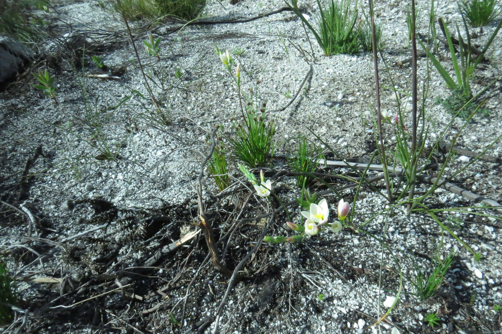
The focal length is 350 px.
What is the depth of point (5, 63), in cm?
81.6
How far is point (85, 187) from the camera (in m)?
0.598
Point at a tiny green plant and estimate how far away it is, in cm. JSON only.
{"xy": [305, 160], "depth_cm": 54.1}
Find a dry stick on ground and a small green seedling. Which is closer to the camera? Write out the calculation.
Dry stick on ground: at (204, 218), depth ≈ 41.5 cm
Small green seedling: at (46, 84), depth ≈ 66.2 cm
Compare the depths: 41.5 < 66.2
Closer to the camera: dry stick on ground
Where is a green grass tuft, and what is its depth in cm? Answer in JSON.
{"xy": [253, 137], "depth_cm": 55.9}
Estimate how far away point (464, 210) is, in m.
0.484
